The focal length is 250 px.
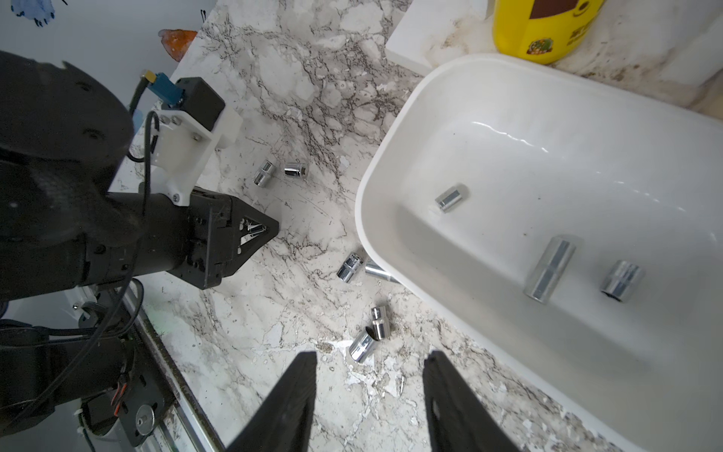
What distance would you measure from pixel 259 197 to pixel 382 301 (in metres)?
0.189

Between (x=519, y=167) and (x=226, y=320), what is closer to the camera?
(x=519, y=167)

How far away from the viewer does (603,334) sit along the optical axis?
0.183 meters

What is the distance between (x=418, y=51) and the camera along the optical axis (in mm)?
254

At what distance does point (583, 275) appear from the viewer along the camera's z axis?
0.192m

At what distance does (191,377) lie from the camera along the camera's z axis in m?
0.302

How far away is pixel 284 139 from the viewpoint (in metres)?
0.311

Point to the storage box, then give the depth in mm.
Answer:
(361, 203), 193 mm

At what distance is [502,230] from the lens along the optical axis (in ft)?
0.707

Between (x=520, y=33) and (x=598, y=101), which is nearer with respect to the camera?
(x=598, y=101)

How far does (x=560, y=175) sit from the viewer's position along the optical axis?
207 millimetres

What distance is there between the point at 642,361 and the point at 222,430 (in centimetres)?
38.2

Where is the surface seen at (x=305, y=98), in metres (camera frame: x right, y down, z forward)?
(-0.070, -0.144, 0.312)

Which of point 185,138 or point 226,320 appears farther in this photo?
point 226,320

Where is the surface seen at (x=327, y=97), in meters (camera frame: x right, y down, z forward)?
(-0.041, -0.140, 0.301)

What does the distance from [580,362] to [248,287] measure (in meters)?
0.313

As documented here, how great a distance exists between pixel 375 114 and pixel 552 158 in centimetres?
16.9

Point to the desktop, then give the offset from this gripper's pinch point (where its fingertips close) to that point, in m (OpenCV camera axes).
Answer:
(305, 79), offset (-0.072, -0.220, 0.222)

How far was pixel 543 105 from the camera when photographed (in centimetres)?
18.2
